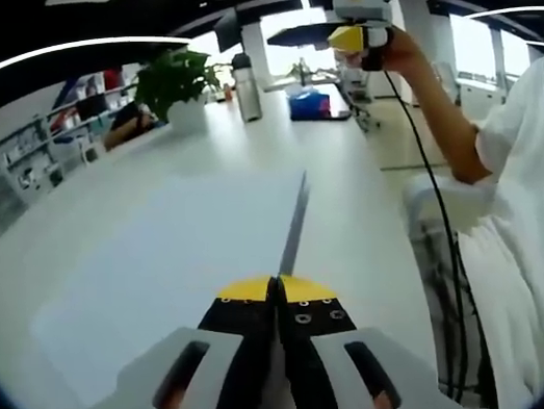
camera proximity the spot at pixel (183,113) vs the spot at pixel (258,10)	spot at pixel (183,113)
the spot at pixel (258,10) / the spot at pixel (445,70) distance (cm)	440
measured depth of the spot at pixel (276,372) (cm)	9
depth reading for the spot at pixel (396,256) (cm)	15
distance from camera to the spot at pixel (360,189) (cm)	24
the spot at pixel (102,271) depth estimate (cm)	17
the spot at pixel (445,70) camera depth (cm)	202
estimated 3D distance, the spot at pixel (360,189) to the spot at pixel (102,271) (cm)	30
